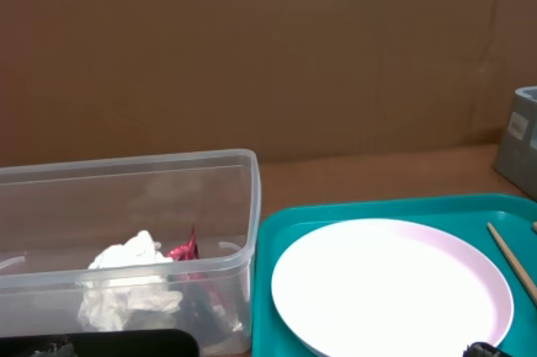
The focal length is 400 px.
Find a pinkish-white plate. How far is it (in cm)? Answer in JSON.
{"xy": [391, 294], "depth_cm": 33.9}
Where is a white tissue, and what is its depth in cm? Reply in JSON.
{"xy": [120, 296], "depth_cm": 25.3}
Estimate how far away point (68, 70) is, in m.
0.568
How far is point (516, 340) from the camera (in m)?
0.292
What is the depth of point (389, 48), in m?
0.541
